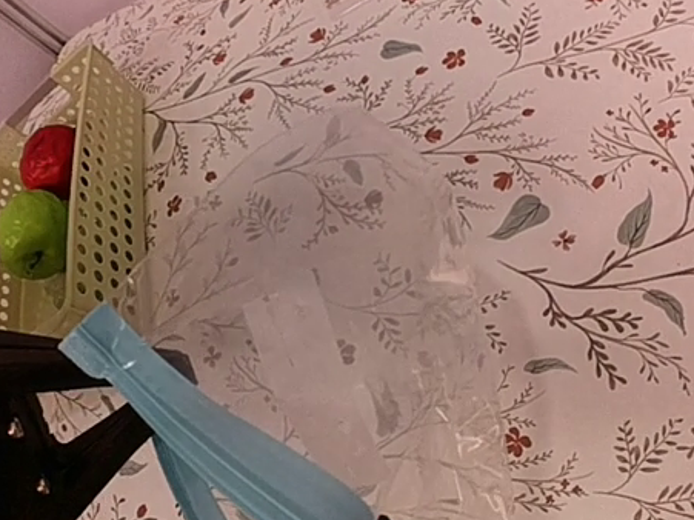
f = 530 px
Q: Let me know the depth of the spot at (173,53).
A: That's 49.1cm.
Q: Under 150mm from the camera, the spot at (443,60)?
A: nope
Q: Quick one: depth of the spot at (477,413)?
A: Roughly 23.8cm.
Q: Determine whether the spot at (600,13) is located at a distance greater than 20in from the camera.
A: nope
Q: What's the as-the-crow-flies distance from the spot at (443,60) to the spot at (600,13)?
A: That's roughly 11.0cm.
